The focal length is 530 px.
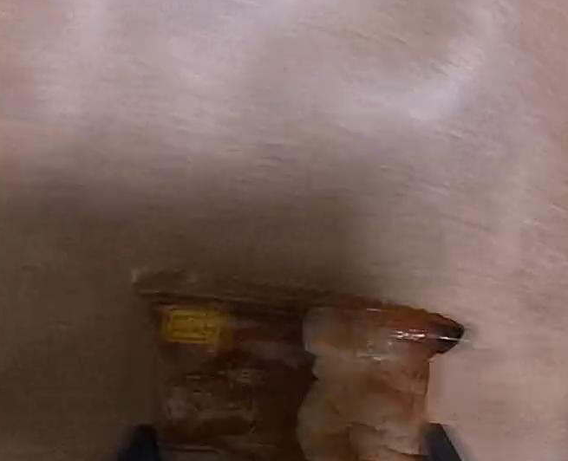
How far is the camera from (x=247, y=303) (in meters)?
0.097

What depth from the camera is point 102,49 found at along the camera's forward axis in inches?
4.07

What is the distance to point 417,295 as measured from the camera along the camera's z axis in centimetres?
11.6

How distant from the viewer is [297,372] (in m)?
0.096

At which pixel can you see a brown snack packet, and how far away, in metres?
(284,443), 0.096 metres

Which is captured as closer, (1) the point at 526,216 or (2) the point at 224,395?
(2) the point at 224,395

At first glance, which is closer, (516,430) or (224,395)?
(224,395)

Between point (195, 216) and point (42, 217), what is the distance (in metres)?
0.033

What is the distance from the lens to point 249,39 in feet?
0.353

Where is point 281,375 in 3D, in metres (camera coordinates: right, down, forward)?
(0.000, 0.027, 0.096)

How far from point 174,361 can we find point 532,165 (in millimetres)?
95

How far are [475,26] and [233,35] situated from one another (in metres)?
0.057

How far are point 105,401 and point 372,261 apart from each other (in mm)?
66

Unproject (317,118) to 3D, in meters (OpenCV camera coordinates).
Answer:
(0.007, -0.024, 0.110)

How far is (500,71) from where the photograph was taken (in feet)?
0.387

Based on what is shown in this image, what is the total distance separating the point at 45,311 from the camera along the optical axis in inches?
4.13

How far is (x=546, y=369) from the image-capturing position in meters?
0.125

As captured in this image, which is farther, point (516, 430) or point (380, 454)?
point (516, 430)
